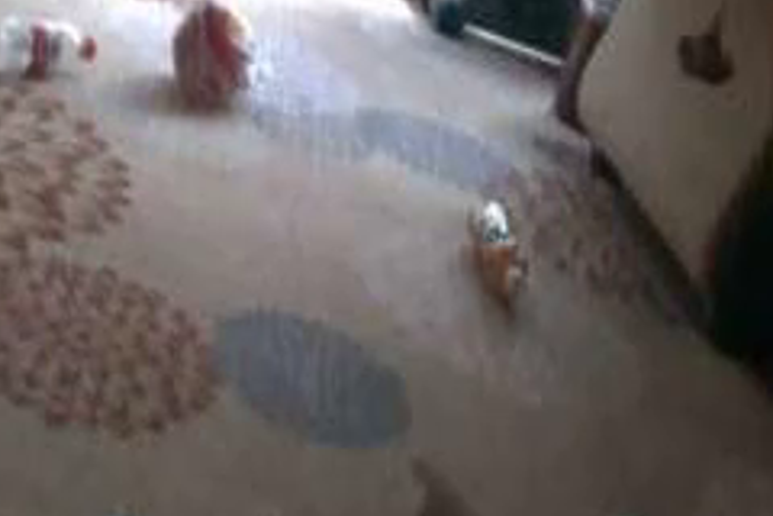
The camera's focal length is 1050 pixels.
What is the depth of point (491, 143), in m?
2.305
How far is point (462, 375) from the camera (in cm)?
134.5
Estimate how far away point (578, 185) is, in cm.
225.4
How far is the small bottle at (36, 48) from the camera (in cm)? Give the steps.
True size ≈ 16.7 cm
Opposite edges: (1, 48), (95, 48)
Size in pixels = 95 − 1 = 94 px
Distance from the camera = focal length × true size ÷ size in pixels = 1050 × 16.7 ÷ 94 = 186.5 cm
